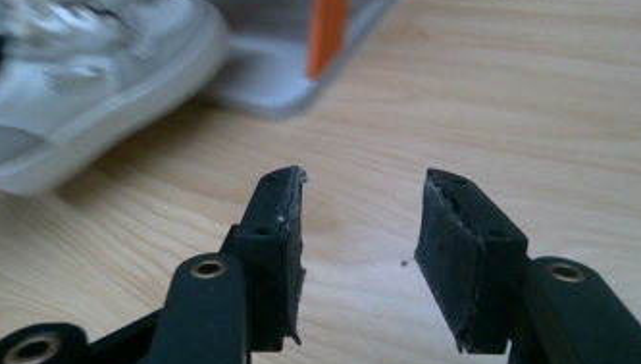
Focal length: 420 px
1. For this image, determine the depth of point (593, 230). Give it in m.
around 0.176 m
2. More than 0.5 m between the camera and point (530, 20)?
no
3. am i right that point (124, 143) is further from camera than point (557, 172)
yes
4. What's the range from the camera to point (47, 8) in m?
around 0.224 m
